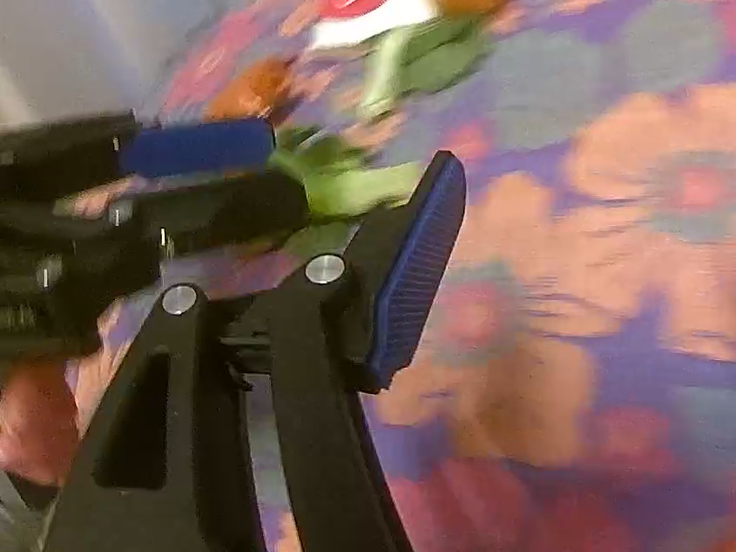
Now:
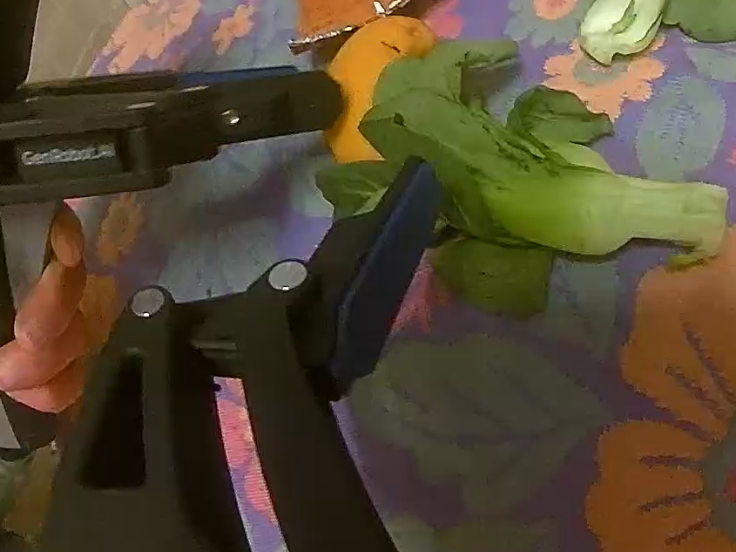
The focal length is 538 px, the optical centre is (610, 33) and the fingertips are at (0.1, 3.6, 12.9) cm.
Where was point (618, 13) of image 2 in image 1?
[376, 91]
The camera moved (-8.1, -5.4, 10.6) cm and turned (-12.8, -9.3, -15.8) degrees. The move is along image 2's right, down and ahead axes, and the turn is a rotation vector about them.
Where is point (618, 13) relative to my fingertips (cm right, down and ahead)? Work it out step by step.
Match in image 1: (376, 91)
Lens distortion: too large to triangulate
Estimated depth ≈ 18.4 cm
Right of the camera = (x - centre x) × depth / focal length = (618 - 610) × 18.4 / 538 = 0.3 cm
Down from the camera = (y - centre y) × depth / focal length = (13 - 33) × 18.4 / 538 = -0.7 cm
From the fingertips = (right, down, depth) - fingertips = (0.3, -0.7, 18.4) - (0.1, 3.6, 12.9) = (0.2, -4.3, 5.5) cm
Between the fingers? no
